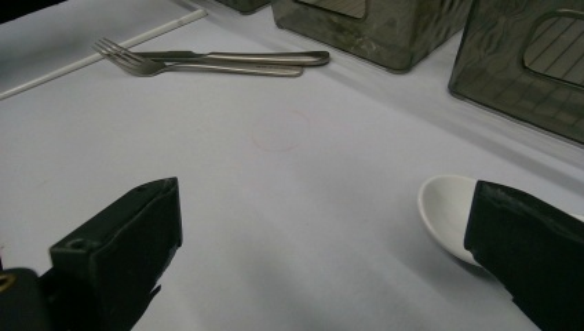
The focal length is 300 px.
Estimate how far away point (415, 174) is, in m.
0.16
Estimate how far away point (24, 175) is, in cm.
20.8
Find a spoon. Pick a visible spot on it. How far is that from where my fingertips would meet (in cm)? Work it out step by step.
Where the fingertips would meet: at (315, 182), depth ≈ 11.2 cm
Spoon: at (446, 213), depth ≈ 13.6 cm
Forward = object depth − fingertip depth = 13.6 − 11.2 = 2.4 cm
Right of the fingertips ≈ 6.2 cm
Down from the fingertips ≈ 1.5 cm
Distance = √(forward² + right² + down²) = √(2.4² + 6.2² + 1.5²) = 6.8 cm
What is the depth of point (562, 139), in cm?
16.0
